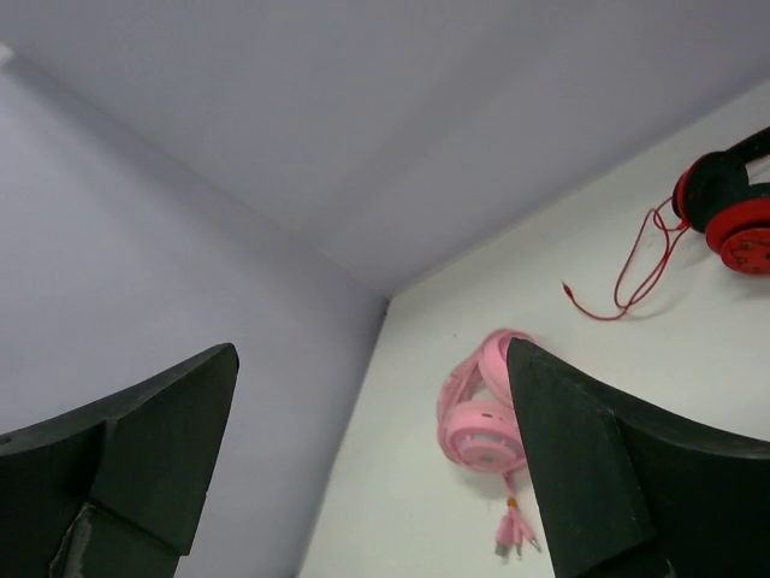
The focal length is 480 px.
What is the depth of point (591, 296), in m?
0.631
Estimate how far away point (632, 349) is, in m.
0.533
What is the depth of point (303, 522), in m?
0.933
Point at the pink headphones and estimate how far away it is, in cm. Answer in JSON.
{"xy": [479, 438], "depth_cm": 52.9}
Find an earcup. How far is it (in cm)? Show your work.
Pixel: (715, 183)
Edge pixels: (677, 215), (741, 162)
Size in the image = sqrt((741 - 677)^2 + (215 - 162)^2) = 83 px
True size: about 9.2 cm
Depth = focal length * true size / size in the image = 480 * 9.2 / 83 = 53.2 cm
